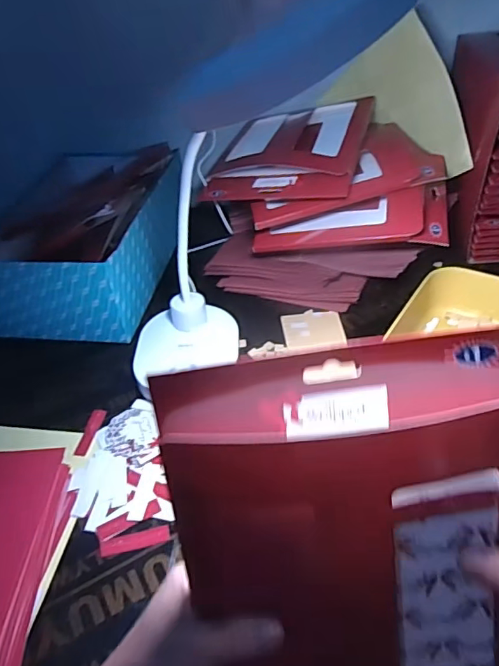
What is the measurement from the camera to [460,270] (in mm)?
618

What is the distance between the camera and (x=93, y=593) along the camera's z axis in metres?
0.404

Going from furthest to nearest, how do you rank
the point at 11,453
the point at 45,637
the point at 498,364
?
1. the point at 11,453
2. the point at 45,637
3. the point at 498,364

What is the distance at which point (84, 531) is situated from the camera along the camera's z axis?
445 millimetres

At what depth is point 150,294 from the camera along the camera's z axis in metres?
0.707

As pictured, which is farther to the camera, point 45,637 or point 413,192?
point 413,192

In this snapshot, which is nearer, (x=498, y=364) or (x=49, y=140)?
(x=498, y=364)

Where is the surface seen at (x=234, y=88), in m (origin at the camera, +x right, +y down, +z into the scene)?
(-0.025, -0.386, 0.814)

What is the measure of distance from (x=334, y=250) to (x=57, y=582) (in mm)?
500

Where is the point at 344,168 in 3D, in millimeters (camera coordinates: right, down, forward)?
(116, -201, 638)

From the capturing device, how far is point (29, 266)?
0.584 m

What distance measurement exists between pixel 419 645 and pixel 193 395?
0.207 metres

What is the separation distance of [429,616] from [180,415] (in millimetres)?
192

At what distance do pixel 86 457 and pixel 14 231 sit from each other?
0.361m

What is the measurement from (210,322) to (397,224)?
0.255 m

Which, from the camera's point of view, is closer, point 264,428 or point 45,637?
point 264,428

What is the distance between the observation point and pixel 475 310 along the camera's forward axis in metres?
0.626

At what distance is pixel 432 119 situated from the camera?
719mm

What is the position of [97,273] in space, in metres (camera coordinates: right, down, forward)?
(-0.176, -0.069, 0.584)

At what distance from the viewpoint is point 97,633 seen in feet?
1.242

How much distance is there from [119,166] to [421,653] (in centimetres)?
72.4

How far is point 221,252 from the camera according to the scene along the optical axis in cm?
75.4

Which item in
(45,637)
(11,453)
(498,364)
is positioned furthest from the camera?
(11,453)
